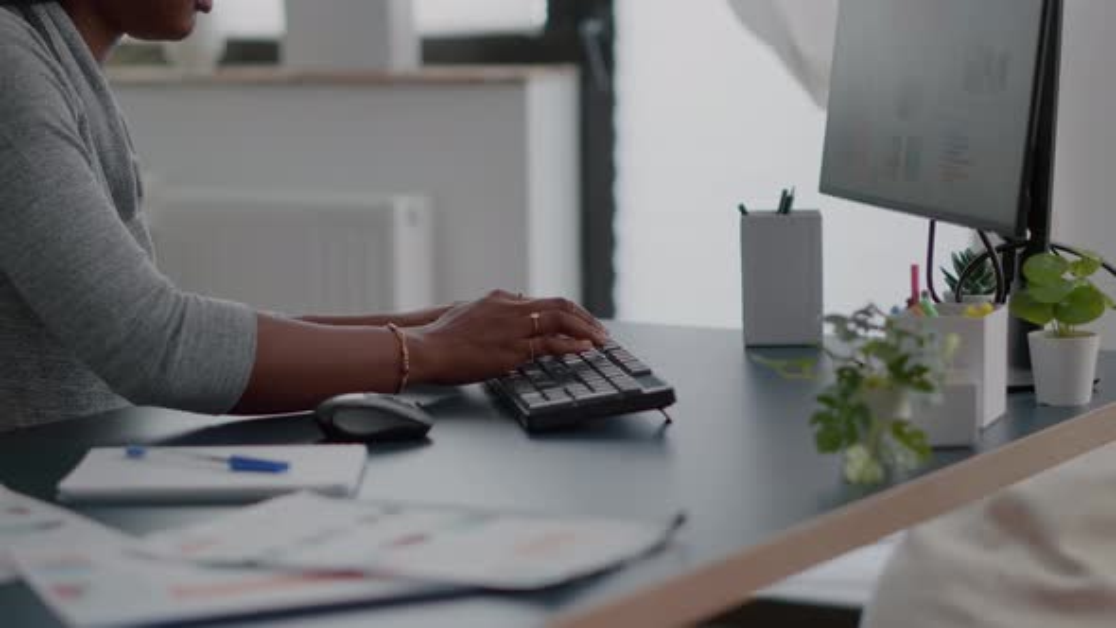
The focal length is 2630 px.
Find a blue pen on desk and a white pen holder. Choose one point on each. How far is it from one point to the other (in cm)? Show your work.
Blue pen on desk: pixel (224, 460), depth ≈ 194.2 cm
White pen holder: pixel (967, 375), depth ≈ 199.1 cm
Difference in the image plane ≈ 56.0 cm
Depth difference = 199.1 − 194.2 = 4.9 cm
Total distance = √(difference in the image plane² + depth difference²) = √(56.0² + 4.9²) = 56.2 cm
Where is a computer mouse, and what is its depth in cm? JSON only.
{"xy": [371, 418], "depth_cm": 203.3}
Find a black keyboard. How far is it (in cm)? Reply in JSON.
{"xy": [579, 388], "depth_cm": 211.1}
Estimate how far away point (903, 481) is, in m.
1.874
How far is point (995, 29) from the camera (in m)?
2.136
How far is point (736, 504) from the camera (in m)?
1.836
